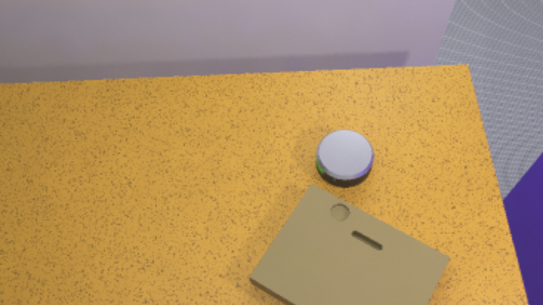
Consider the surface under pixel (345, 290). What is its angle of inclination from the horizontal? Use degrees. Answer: 0 deg
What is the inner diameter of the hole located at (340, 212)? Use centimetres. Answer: 2.7cm
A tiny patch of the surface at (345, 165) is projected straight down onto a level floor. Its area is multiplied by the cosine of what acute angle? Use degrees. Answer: 0 deg
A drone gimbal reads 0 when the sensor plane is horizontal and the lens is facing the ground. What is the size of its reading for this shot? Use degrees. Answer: 31 deg
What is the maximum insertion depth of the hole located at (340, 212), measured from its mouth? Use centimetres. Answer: 0.6cm
